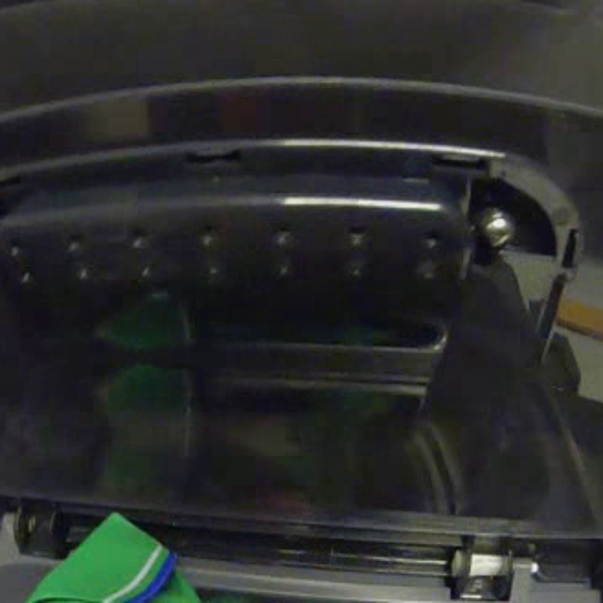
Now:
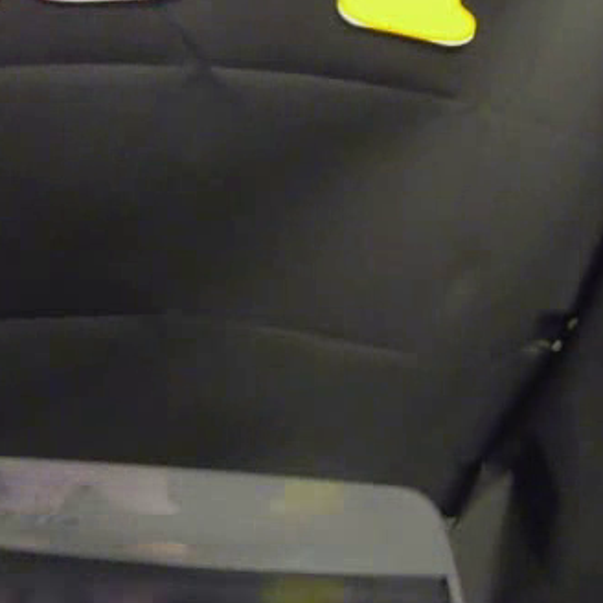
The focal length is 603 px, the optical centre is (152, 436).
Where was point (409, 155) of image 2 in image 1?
[517, 61]
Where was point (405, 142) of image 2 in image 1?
[511, 48]
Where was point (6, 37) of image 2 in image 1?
out of view
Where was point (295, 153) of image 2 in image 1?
[397, 61]
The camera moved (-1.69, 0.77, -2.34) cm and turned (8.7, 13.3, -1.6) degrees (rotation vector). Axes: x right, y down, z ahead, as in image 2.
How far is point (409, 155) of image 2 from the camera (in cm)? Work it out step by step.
Match in image 1: (517, 61)
Lens distortion: too large to triangulate
Estimated depth ≈ 52.9 cm
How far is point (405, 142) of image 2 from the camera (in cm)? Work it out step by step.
Match in image 1: (511, 48)
Lens distortion: too large to triangulate
Estimated depth ≈ 51.8 cm
